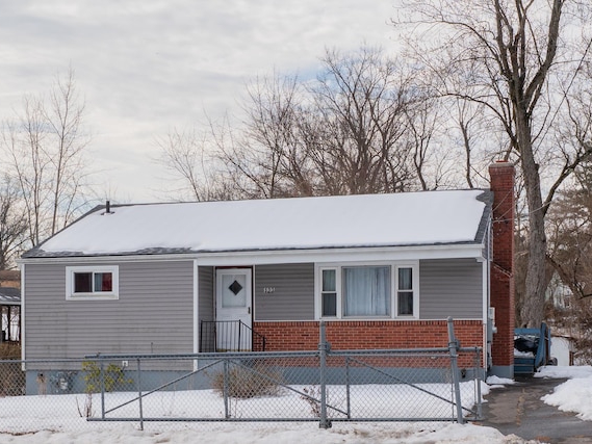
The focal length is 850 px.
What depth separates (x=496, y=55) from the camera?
95.5 feet

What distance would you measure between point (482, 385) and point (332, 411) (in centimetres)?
477

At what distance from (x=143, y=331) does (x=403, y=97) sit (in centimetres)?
2423

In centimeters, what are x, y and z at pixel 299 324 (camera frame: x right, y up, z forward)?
(7, -230, 1894)

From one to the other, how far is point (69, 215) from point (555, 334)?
25.0 meters

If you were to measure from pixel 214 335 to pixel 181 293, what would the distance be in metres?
1.34

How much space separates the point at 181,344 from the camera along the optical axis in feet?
62.0

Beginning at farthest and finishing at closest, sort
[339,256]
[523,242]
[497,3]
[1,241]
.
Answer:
[1,241] → [523,242] → [497,3] → [339,256]

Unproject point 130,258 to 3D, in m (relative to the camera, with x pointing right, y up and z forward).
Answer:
(-3.74, -0.82, 19.19)

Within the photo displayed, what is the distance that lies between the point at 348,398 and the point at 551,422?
3.09 m

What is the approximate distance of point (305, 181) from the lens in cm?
3959

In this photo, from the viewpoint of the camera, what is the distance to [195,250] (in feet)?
61.8

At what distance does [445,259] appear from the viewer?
18.0m

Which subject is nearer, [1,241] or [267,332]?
[267,332]

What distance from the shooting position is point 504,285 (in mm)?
20036

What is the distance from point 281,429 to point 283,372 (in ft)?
20.8

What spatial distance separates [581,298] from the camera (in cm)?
3359

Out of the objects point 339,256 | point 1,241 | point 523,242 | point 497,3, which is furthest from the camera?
point 1,241

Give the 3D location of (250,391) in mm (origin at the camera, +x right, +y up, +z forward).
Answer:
(-856, -3170, 15841)

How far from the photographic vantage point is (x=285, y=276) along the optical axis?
62.9 feet

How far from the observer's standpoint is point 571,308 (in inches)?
1611

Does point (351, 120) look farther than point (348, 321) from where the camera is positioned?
Yes

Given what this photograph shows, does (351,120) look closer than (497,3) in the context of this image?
No
